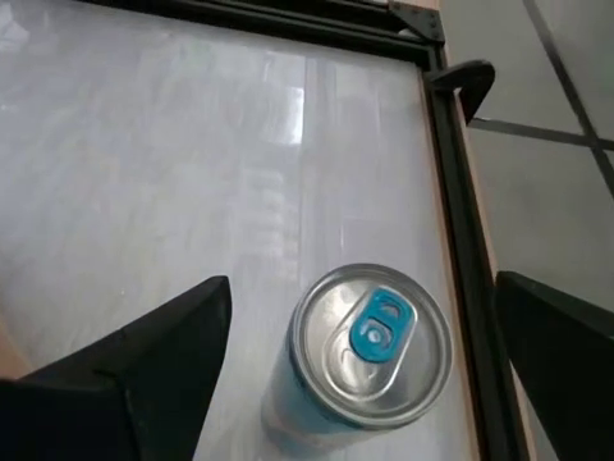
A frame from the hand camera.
the silver can in-plane gripper correction - Right: 0 cm and down: 3 cm
the silver can camera range - 13 cm
